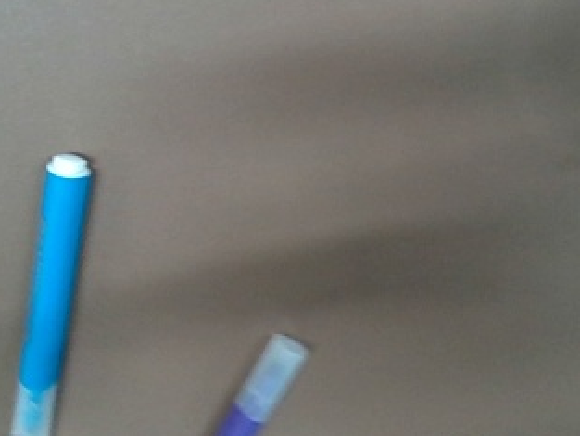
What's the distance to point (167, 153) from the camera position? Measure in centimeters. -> 27.9
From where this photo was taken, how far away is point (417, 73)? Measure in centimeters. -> 27.7
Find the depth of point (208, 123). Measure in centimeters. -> 27.7
